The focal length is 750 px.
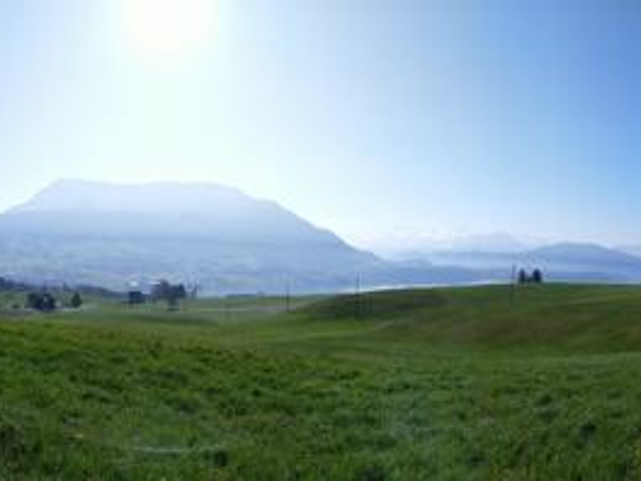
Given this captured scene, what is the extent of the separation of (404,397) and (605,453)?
7.26 meters

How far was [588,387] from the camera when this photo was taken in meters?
14.9

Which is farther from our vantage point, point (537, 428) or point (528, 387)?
point (528, 387)

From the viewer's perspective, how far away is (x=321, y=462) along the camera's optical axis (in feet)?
34.1

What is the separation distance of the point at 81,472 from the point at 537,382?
10279mm

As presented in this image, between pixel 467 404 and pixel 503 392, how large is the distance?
5.24 ft

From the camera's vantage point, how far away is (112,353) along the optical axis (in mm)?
19235

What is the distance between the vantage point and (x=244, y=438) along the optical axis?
12205mm

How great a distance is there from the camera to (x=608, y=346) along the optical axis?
3793 cm

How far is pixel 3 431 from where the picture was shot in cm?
1123

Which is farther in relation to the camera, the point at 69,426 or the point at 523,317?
the point at 523,317

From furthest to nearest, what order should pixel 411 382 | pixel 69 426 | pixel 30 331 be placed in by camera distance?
pixel 30 331 → pixel 411 382 → pixel 69 426

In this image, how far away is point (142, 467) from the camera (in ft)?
33.3

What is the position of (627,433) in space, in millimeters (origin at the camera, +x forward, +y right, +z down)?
(9846, 4220, 2647)

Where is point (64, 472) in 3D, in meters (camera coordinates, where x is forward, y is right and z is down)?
(9.87, -3.15, 2.90)

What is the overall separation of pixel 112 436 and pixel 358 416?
14.1 ft

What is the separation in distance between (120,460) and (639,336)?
35.2m

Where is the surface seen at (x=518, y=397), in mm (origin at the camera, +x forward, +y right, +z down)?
(14609, 3978, 3125)

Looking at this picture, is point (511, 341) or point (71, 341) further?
point (511, 341)

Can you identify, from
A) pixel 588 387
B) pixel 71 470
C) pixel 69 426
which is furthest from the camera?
pixel 588 387

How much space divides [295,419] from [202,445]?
2541 mm

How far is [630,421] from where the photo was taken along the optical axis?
10394 mm

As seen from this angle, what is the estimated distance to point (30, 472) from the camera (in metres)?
9.78
